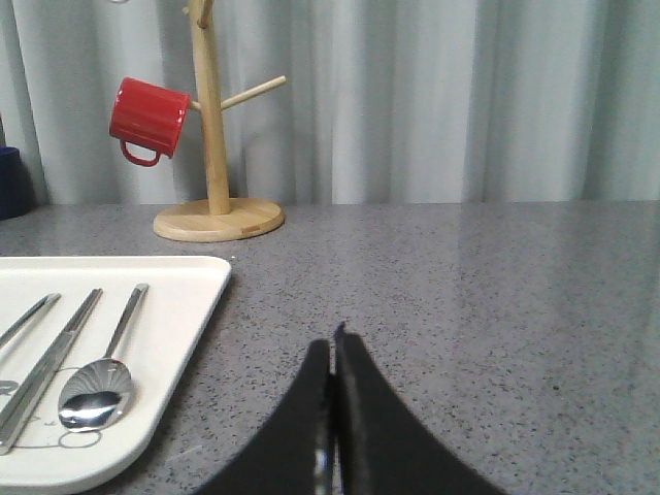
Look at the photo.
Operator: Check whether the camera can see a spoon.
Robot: Yes
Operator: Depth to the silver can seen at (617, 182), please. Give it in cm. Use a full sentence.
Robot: I'd need a view that shows the silver can, and this one doesn't.
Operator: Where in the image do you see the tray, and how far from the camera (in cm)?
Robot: (180, 310), 39.0 cm
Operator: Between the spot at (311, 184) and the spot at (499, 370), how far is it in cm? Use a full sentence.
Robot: Going straight from the spot at (499, 370) to the spot at (311, 184) covers 42.5 cm.
